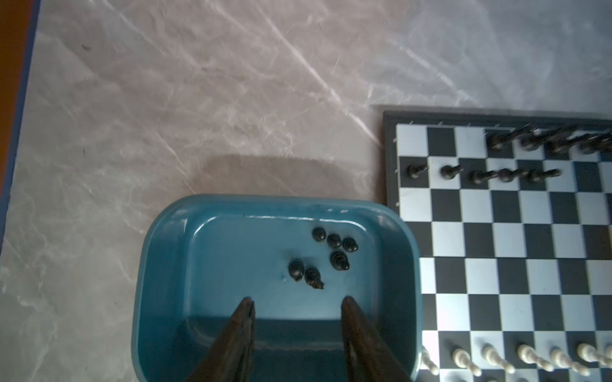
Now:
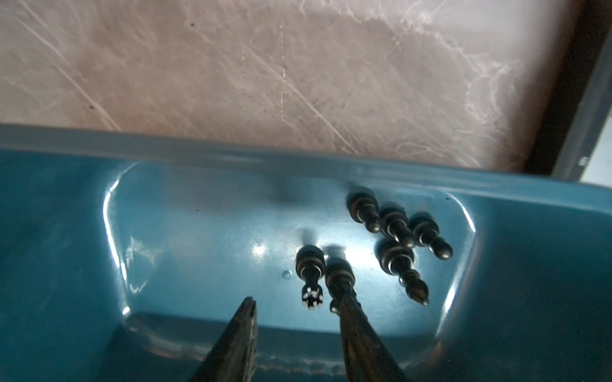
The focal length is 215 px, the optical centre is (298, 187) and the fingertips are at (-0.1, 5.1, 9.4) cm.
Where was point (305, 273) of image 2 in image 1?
[294, 275]
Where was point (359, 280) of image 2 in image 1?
[324, 277]
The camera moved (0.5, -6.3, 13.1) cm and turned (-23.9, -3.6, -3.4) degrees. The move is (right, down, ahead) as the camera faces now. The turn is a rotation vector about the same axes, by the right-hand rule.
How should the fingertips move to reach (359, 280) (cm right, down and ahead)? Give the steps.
In image 1: (324, 277)
Lens distortion: small
Without the rotation = (324, 277) rotated by (23.9, 3.6, 3.4) degrees = (333, 185)
Parallax in y = 185 − 280 = -95 px
Pixels from centre = 185 − 187 = -2 px
Depth = (focal length × move down − pixels from centre × move ahead) ÷ parallax = (215 × (-6.3) − (-2) × 13.1) ÷ (-95) = (-1354.5 − (-26.2)) ÷ (-95) = -1328.3 ÷ (-95) = 14.0 cm
Right of the camera ≈ 4.0 cm
Down from the camera ≈ 5.6 cm
From the fingertips = (right, down, depth) − fingertips = (4.0, 5.6, 14.0) − (-0.1, 5.1, 9.4) = (4.1, 0.5, 4.6) cm
Between the fingers? no
